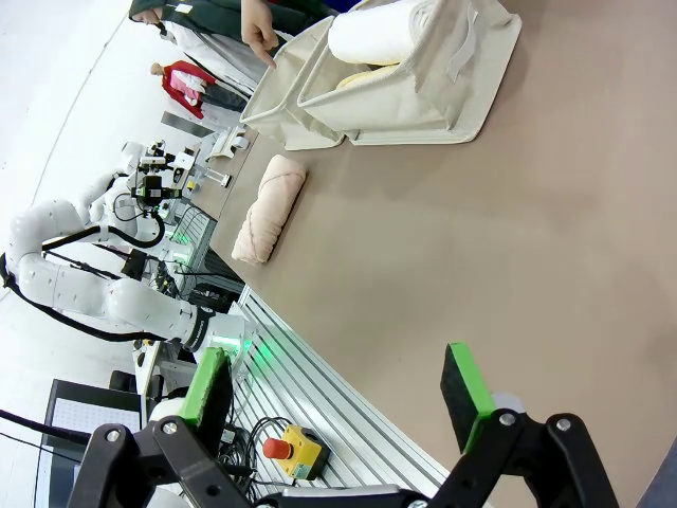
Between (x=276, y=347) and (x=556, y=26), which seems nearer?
(x=556, y=26)

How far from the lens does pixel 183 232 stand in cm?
241.5

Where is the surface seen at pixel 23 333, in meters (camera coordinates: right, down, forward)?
(-3.645, 0.829, 3.206)

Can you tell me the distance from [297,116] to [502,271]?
44.4 cm

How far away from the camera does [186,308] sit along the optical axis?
98.1 cm

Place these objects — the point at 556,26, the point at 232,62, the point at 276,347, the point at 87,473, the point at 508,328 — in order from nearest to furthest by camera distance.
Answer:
the point at 87,473 < the point at 508,328 < the point at 556,26 < the point at 276,347 < the point at 232,62

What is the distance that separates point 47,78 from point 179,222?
9.516 ft

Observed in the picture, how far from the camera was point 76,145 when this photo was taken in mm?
3437

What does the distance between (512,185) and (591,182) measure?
0.09 metres

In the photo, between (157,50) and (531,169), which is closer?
(531,169)

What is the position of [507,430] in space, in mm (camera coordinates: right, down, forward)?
(43, 44, 85)

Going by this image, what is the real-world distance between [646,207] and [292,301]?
19.98 inches

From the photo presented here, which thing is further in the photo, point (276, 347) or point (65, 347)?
point (65, 347)

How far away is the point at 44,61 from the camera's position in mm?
2923

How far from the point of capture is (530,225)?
12.39 inches

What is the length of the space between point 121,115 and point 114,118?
0.08 m

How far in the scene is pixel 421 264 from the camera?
411mm

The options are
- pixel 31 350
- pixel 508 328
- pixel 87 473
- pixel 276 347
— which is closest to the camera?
pixel 87 473

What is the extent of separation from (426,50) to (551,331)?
0.950ft

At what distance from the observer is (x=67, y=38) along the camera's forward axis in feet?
9.79

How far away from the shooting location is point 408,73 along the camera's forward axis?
33.9 centimetres

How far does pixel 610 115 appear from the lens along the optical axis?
268 millimetres

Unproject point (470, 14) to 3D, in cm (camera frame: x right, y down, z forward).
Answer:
(15.1, -28.7, 35.5)
